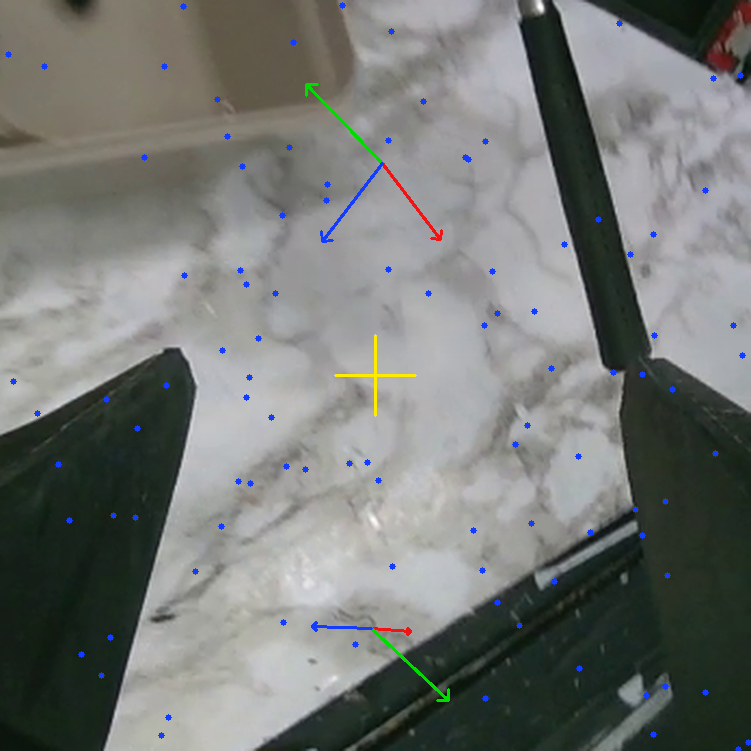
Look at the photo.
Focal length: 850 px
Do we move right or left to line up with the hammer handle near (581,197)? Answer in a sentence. The hammer handle near (581,197) is positioned to the gripper's right.
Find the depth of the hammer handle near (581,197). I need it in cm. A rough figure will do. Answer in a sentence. By my estimate, the hammer handle near (581,197) is 29 cm from the camera.
